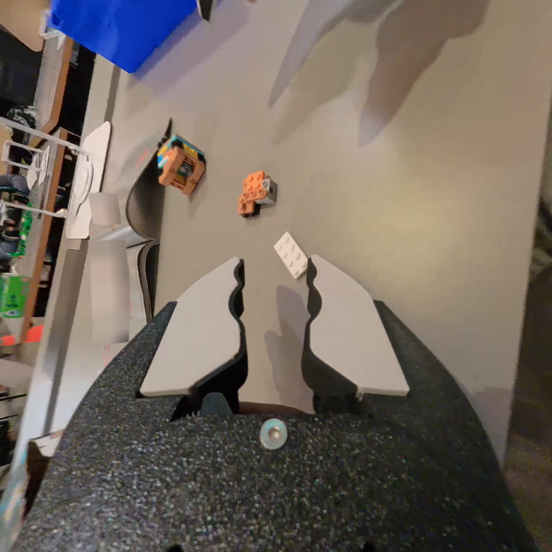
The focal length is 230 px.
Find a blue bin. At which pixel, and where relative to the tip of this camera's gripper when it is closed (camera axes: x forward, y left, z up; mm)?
(119,30), offset (184, 221, 339)

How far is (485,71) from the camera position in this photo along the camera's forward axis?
11.7 centimetres

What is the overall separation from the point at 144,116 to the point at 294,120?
0.299 metres

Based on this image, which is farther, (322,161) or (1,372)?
(1,372)

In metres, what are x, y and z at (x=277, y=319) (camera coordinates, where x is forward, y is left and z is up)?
(0.172, -0.001, -0.032)

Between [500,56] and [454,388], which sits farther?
[500,56]

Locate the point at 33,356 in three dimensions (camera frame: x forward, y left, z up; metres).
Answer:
(3.742, 3.918, -1.294)

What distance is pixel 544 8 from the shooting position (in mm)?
107

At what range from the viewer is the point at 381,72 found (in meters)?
0.148

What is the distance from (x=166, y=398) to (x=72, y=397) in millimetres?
469

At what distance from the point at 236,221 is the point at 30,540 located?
0.637ft

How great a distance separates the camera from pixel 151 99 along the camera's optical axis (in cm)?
34.7

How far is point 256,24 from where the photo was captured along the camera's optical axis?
0.737 ft

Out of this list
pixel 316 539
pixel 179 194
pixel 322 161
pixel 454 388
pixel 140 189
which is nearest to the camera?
pixel 316 539

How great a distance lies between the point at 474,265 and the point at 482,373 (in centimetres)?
5.0

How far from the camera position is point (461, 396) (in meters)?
0.060

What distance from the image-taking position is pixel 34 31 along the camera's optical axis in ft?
4.255

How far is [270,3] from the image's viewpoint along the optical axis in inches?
8.52
